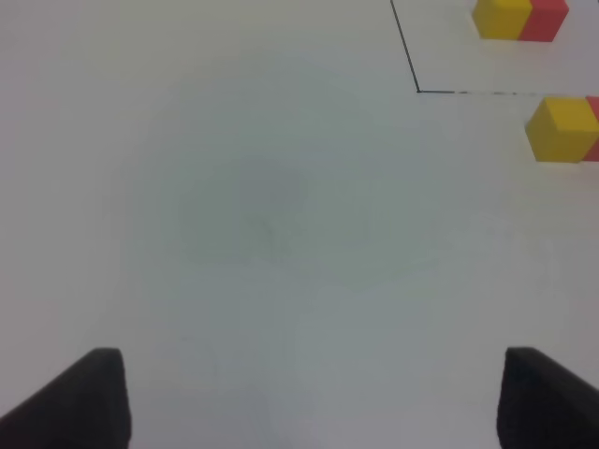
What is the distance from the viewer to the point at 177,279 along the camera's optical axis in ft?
1.202

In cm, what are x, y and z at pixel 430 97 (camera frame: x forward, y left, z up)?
(48.0, -11.1, 10.4)

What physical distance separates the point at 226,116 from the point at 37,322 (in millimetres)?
205

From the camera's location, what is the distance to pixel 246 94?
0.468m

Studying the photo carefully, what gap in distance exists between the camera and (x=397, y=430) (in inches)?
12.63

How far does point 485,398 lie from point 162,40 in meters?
0.383

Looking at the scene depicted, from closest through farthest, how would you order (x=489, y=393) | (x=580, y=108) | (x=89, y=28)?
(x=489, y=393) → (x=580, y=108) → (x=89, y=28)

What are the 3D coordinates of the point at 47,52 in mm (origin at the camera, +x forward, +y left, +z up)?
(481, 210, 141)

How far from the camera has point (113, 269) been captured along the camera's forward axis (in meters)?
0.367

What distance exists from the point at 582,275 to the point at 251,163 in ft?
0.801

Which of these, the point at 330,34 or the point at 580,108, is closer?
the point at 580,108

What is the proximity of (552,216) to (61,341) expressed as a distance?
341 mm

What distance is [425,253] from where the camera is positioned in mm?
391

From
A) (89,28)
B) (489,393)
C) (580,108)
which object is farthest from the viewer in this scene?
(89,28)

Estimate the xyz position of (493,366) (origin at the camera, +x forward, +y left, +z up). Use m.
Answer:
(0.347, -0.118, -0.088)

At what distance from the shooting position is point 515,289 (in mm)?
379

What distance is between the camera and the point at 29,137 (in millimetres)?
427

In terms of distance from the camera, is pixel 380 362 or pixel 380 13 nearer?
pixel 380 362

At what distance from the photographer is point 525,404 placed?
4.21 inches

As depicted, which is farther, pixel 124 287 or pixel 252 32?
pixel 252 32

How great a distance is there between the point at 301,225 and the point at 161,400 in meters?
0.146

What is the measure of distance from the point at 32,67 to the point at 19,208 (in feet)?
0.471

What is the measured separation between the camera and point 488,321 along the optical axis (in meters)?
0.364
